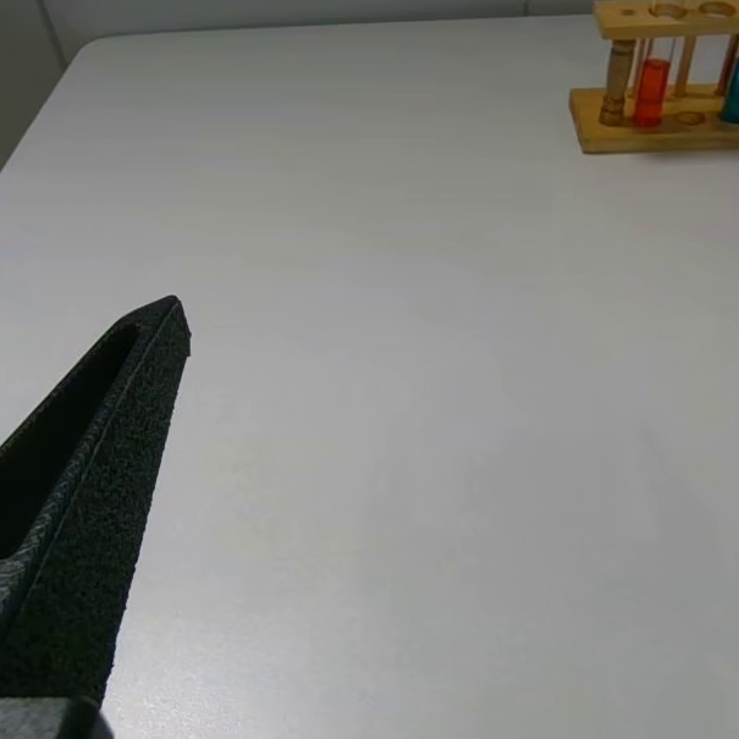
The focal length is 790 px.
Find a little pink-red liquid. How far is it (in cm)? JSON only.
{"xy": [656, 67], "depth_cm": 48.9}
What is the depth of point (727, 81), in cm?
52.4
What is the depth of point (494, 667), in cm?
28.5
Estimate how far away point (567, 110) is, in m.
0.547
